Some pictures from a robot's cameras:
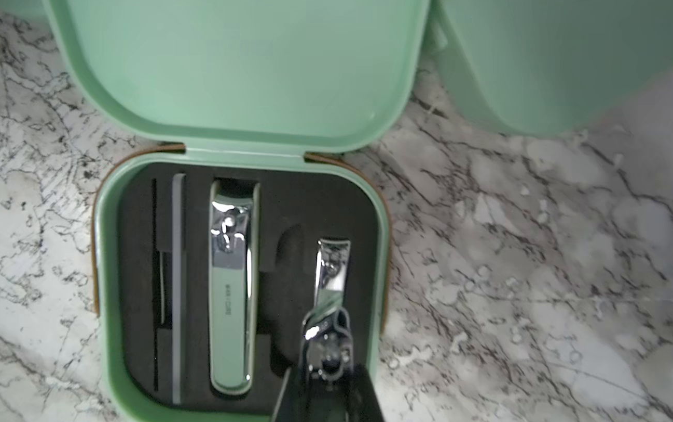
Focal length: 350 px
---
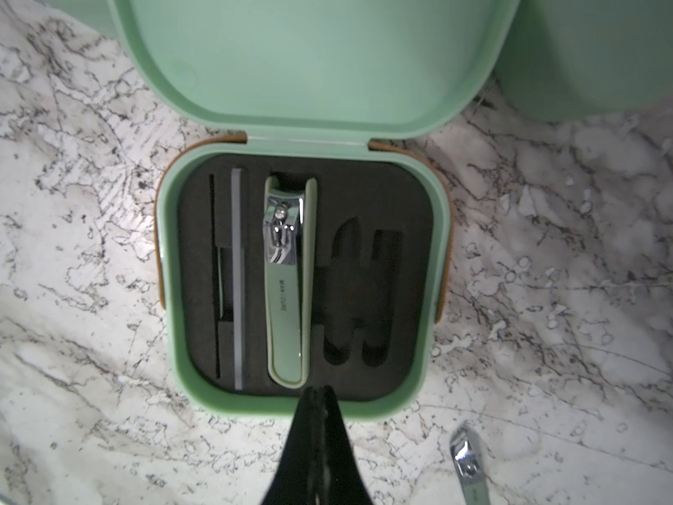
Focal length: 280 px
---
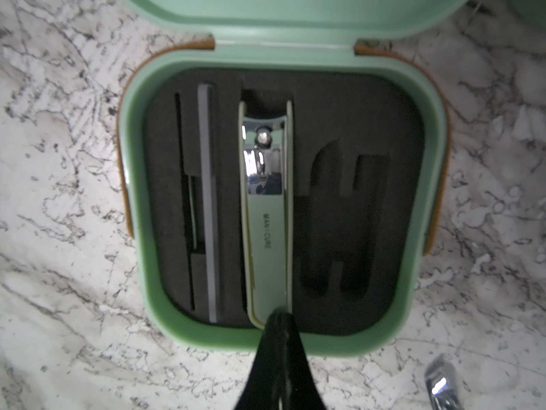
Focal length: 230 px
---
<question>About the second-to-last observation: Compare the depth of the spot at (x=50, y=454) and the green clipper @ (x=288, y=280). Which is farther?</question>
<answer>the spot at (x=50, y=454)</answer>
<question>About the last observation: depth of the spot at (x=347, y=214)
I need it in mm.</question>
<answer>roughly 92 millimeters</answer>
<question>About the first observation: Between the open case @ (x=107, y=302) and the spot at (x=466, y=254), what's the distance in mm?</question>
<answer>roughly 145 millimeters</answer>
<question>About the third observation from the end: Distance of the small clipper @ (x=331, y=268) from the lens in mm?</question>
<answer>roughly 135 millimeters</answer>
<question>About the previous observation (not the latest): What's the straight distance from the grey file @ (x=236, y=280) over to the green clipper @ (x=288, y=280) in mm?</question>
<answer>roughly 21 millimeters</answer>
